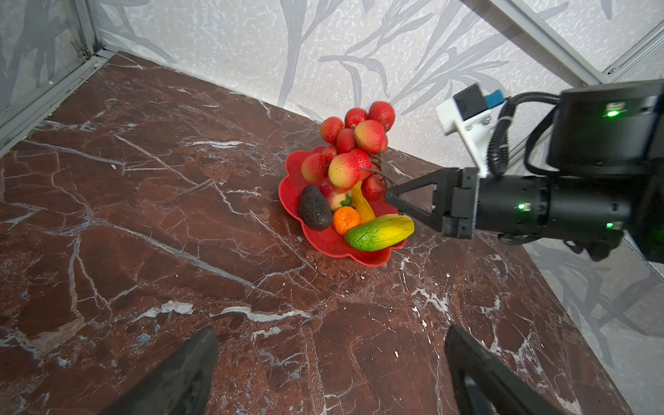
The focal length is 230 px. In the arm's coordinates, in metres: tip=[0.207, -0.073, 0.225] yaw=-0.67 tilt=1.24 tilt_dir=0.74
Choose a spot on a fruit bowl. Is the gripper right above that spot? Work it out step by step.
Fruit bowl: at (367, 257)
Where the gripper would land: (238, 398)
Error right in the picture ≈ 0.156 m
Error up in the picture ≈ 0.173 m
Picture right, in the arm's axes = (cos(yaw), sin(yaw)) = (cos(-0.67), sin(-0.67)) = (0.784, -0.621)
Picture up, in the arm's axes = (-sin(yaw), cos(yaw)) = (0.621, 0.784)
Move = error right × picture right + error up × picture up = 0.156 × (0.784, -0.621) + 0.173 × (0.621, 0.784) = (0.230, 0.039) m
Target = tip + move = (0.207, -0.073) + (0.230, 0.039) = (0.437, -0.034) m
Length of the move = √(0.230² + 0.039²) = 0.233 m
Lined up (within 0.02 m)? 0.233 ≥ 0.02, so no
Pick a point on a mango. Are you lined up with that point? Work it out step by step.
Mango: at (380, 232)
Where the gripper would land: (238, 398)
Error right in the picture ≈ 0.163 m
Error up in the picture ≈ 0.199 m
Picture right, in the arm's axes = (cos(yaw), sin(yaw)) = (cos(-0.67), sin(-0.67)) = (0.784, -0.621)
Picture up, in the arm's axes = (-sin(yaw), cos(yaw)) = (0.621, 0.784)
Move = error right × picture right + error up × picture up = 0.163 × (0.784, -0.621) + 0.199 × (0.621, 0.784) = (0.251, 0.055) m
Target = tip + move = (0.207, -0.073) + (0.251, 0.055) = (0.458, -0.018) m
Length of the move = √(0.251² + 0.055²) = 0.257 m
Lined up (within 0.02 m)? 0.257 ≥ 0.02, so no
